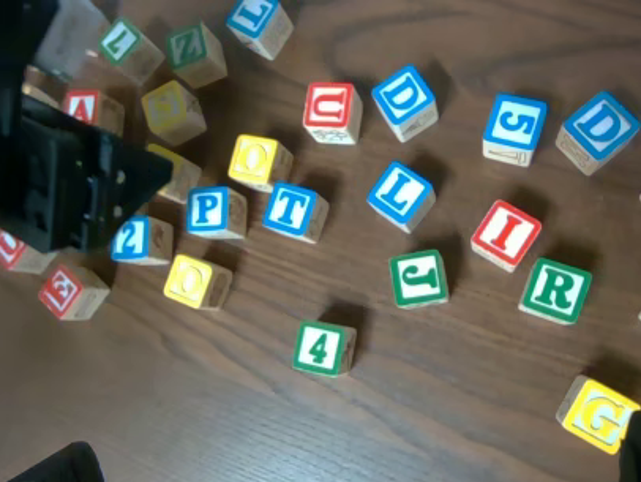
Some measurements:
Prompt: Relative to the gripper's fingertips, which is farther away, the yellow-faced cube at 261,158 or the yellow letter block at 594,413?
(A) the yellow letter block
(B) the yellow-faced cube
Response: B

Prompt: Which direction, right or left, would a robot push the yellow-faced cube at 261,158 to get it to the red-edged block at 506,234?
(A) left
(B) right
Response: B

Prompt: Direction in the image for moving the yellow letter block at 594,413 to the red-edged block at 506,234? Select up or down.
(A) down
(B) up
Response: B

